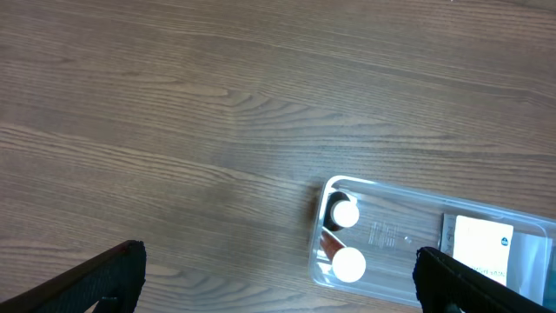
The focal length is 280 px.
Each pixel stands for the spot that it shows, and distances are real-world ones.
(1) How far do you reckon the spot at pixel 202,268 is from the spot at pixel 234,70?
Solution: About 30.7 cm
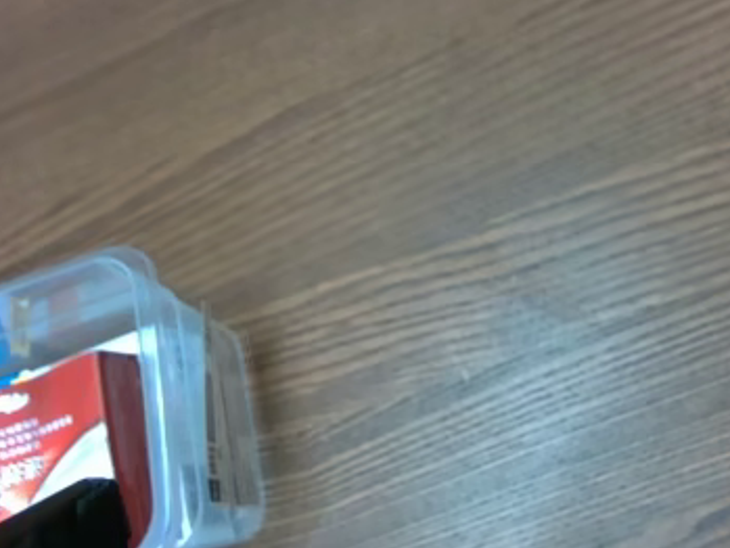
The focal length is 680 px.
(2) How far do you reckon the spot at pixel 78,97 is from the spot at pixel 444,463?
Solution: About 35.4 cm
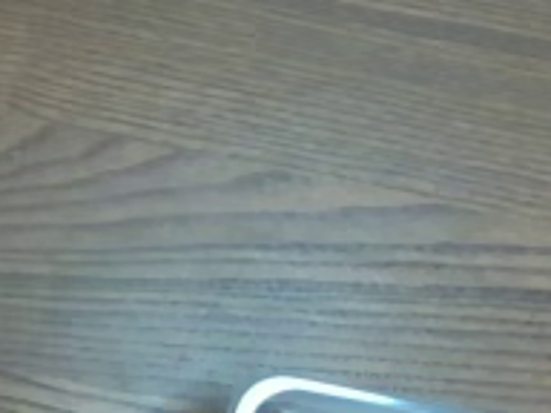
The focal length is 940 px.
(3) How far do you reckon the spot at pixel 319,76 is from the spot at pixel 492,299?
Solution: About 13.6 cm
